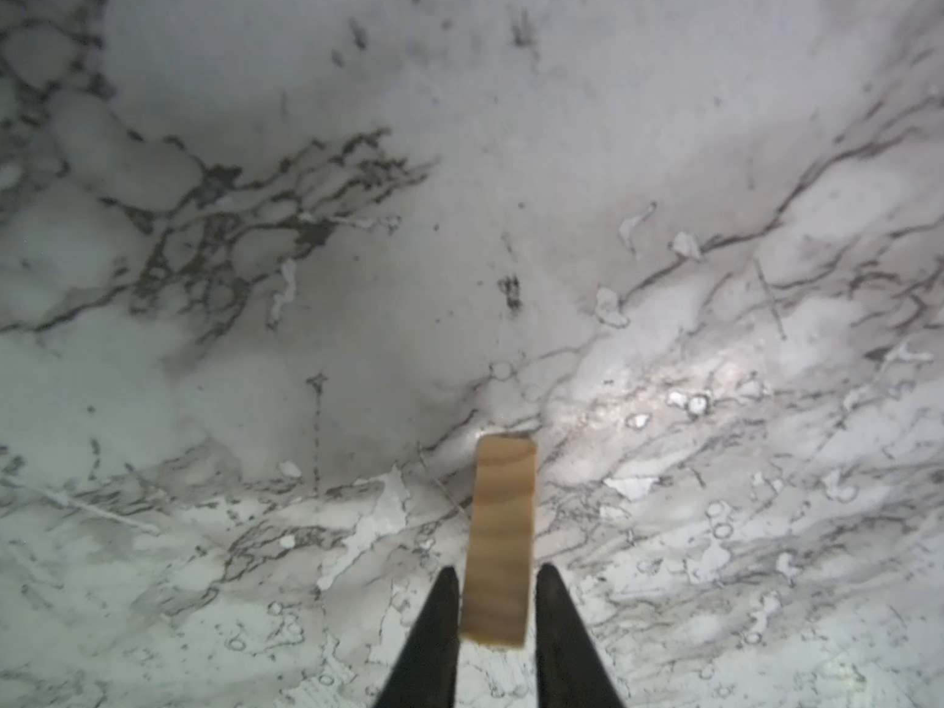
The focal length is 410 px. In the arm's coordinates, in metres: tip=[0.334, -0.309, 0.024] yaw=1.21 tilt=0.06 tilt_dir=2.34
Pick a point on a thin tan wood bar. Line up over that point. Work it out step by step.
Thin tan wood bar: at (499, 523)
Going straight down, the gripper lands at: (492, 591)
Error right in the image ≈ 0.001 m
Error up in the image ≈ 0.017 m
Image right, in the arm's axes = (cos(yaw), sin(yaw)) = (cos(1.21), sin(1.21)) = (0.353, 0.936)
Image up, in the arm's axes = (-sin(yaw), cos(yaw)) = (-0.936, 0.353)
Move = error right · image right + error up · image up = 0.001 · (0.353, 0.936) + 0.017 · (-0.936, 0.353) = (-0.016, 0.007) m
Goal = tip + move = (0.334, -0.309) + (-0.016, 0.007) = (0.318, -0.302) m
Length of the move = √((-0.016)² + 0.007²) = 0.017 m
Lined up before moving (within 0.02 m)? 0.017 < 0.02, so yes
